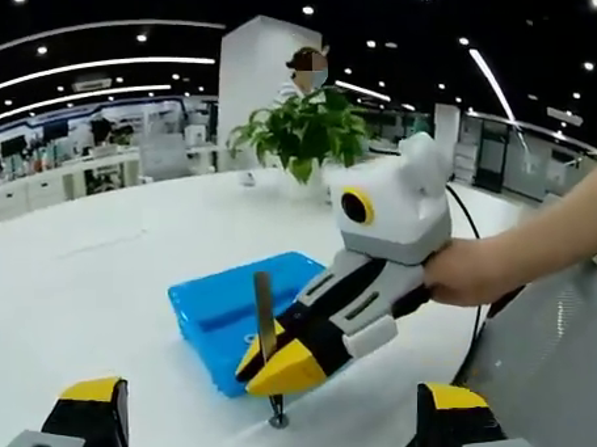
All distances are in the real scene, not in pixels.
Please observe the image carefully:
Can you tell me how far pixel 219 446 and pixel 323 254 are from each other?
1.162ft

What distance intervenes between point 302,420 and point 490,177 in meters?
5.736

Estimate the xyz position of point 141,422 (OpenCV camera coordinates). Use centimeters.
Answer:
(-12.1, 15.4, 14.8)

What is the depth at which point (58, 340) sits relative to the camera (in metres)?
0.204

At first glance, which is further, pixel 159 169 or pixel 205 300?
pixel 159 169

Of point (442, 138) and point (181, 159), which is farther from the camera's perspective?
point (442, 138)

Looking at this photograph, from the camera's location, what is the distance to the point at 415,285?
158 millimetres

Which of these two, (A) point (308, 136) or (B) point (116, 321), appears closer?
(B) point (116, 321)

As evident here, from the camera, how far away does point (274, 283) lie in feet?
1.067

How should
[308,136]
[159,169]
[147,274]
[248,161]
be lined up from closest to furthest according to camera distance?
[147,274], [308,136], [159,169], [248,161]

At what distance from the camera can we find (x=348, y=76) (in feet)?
15.389

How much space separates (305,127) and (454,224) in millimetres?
485

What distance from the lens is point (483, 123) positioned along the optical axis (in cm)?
425.4

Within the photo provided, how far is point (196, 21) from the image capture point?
2910mm

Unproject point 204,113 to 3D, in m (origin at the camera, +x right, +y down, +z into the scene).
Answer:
(-1.700, -2.090, 4.651)

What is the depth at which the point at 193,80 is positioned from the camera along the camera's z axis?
4.477 m

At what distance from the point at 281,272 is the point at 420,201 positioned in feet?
0.673

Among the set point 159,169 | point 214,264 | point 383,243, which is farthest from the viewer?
point 159,169

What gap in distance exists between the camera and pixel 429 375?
220mm

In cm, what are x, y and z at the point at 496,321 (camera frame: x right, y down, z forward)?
(26.3, 11.8, 27.7)

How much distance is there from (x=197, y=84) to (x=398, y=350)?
5508 millimetres

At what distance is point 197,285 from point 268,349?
134 millimetres

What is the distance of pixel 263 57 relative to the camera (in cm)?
277.8
